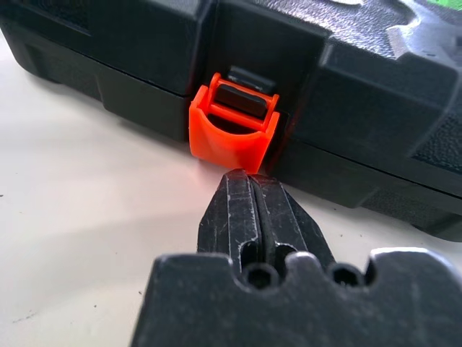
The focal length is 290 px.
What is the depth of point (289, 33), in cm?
8.5
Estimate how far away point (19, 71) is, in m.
0.132
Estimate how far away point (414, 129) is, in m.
0.085
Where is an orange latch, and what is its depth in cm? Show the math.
Pixel: (225, 146)
Edge pixels: (190, 108), (271, 138)
Span in the image = √((271 − 190)² + (138 − 108)²) = 86 px
Physical span ≈ 2.7 cm
Depth = focal length × physical span / span in the image = 290 × 2.7 / 86 = 9.1 cm
